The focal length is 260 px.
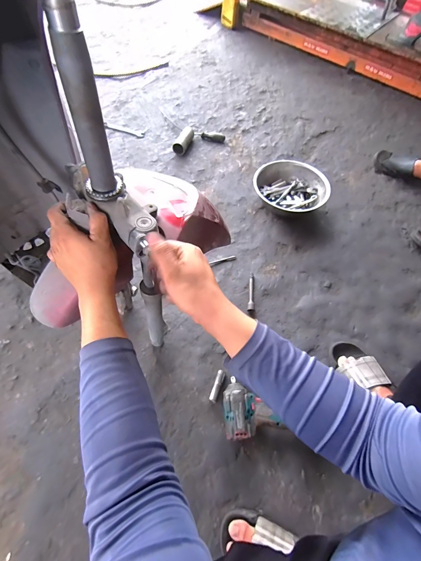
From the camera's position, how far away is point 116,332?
337mm

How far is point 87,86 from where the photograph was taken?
25.6 cm

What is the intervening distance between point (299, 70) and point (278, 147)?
70.4cm

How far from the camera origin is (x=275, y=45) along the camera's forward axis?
1.587 metres

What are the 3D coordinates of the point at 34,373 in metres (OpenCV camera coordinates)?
(-0.456, 0.241, 0.671)

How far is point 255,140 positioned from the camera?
1.164 m

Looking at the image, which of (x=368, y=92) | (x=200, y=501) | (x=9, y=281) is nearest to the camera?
(x=200, y=501)

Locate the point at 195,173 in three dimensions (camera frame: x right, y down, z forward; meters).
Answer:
(-0.060, -0.437, 1.052)

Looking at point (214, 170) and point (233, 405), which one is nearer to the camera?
point (233, 405)

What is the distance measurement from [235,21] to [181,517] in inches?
89.88

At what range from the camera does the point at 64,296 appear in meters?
0.416

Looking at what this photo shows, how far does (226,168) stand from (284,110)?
52.8cm

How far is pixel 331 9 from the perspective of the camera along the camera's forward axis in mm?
1474

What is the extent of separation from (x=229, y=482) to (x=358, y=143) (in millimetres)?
1375

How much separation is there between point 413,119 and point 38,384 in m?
1.893

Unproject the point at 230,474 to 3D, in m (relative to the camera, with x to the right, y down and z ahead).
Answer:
(0.044, 0.435, 0.580)

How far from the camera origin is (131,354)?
1.118 feet

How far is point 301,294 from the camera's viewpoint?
0.818 metres

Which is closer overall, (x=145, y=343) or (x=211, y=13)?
(x=145, y=343)

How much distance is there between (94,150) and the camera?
307 mm

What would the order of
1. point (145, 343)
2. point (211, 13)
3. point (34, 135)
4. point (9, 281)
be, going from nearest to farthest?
point (34, 135) < point (145, 343) < point (9, 281) < point (211, 13)

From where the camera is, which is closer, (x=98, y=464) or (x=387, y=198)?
(x=98, y=464)

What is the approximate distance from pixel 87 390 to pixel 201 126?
1228mm
